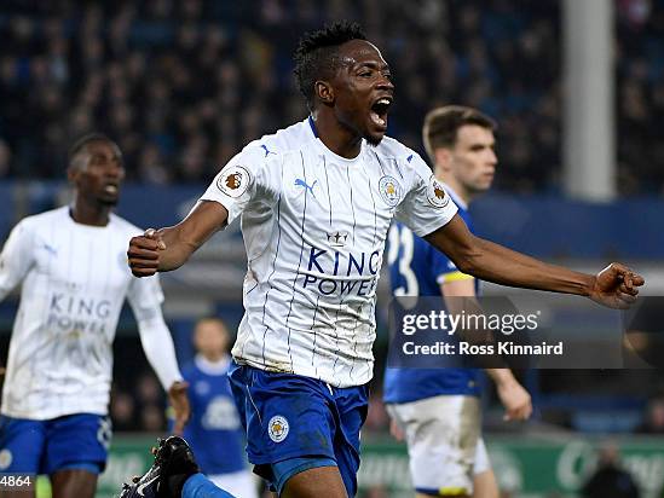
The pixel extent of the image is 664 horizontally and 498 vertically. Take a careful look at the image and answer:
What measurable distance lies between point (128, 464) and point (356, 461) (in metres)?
8.61

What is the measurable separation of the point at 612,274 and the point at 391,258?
2.11 metres

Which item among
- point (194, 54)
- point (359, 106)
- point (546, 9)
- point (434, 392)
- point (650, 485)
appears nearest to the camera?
point (359, 106)

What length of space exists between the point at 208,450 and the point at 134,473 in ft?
9.01

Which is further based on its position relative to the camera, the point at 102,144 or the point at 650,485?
the point at 650,485

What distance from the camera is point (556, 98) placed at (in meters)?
23.3

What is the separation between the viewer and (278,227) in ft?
18.8

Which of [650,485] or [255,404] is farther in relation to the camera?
[650,485]

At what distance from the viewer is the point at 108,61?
20.6 m

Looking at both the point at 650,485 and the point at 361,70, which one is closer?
the point at 361,70

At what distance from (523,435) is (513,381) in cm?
928

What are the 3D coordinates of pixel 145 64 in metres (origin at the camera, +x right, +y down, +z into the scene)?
(-2.66, -2.63, 20.75)

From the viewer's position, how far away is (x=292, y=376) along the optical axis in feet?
18.8

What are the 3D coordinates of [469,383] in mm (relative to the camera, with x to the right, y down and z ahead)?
(731, 715, 7728)

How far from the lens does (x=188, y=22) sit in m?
22.0

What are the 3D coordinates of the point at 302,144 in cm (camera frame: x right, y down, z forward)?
(-12, -42, 581)

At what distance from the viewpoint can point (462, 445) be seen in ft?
25.2

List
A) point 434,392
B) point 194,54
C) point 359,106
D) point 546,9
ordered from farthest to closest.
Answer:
1. point 546,9
2. point 194,54
3. point 434,392
4. point 359,106

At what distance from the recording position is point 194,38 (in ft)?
70.1

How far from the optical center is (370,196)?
19.2ft

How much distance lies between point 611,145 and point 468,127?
13465 millimetres

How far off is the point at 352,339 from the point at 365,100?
3.17 feet

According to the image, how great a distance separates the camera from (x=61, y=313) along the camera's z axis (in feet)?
24.8
